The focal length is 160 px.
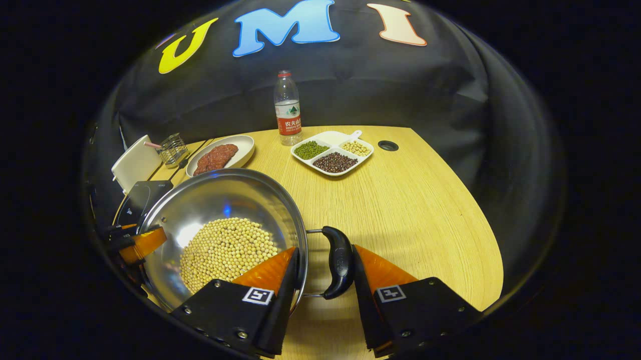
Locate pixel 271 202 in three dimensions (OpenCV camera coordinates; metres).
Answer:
(-0.062, 0.027, 0.192)

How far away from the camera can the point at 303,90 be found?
0.419 metres

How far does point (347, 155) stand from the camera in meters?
0.338

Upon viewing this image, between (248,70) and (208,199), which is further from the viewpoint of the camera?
(248,70)

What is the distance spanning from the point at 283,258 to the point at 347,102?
1.654ft

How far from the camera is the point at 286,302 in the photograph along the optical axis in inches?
2.71

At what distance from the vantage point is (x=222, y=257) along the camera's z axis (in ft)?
0.548

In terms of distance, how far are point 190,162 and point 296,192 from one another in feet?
1.105

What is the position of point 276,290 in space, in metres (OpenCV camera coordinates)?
(-0.028, 0.074, 0.075)

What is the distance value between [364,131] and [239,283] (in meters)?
0.502

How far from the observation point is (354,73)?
37.0 centimetres

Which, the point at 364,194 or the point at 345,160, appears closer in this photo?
the point at 364,194

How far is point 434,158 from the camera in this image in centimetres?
34.2

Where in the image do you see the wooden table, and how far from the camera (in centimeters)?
[400, 200], 25.1 centimeters

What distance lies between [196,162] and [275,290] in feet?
1.497

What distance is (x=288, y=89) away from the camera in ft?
1.021

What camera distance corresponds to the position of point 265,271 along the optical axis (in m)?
0.096

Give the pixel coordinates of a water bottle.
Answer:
[288,107]

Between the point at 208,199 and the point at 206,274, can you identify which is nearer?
the point at 206,274
